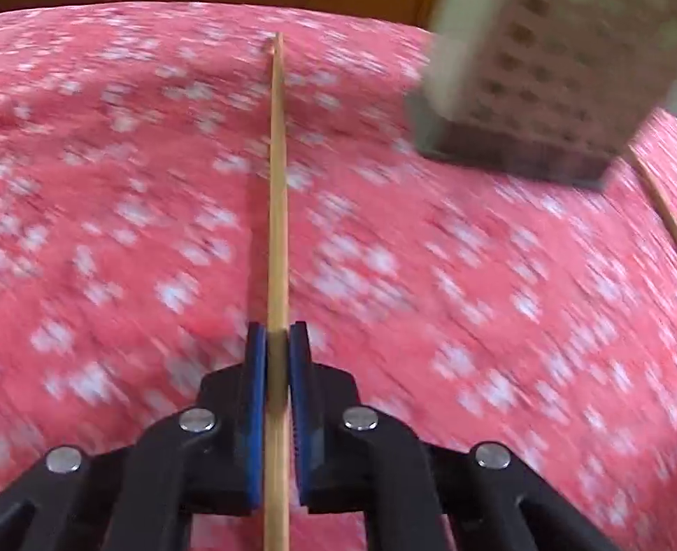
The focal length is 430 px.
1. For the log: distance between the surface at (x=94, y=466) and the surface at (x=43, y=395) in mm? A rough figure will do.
~61 millimetres
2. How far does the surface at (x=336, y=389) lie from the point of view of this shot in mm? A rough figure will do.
~93 millimetres
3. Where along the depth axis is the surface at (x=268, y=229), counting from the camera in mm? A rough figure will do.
~155 millimetres
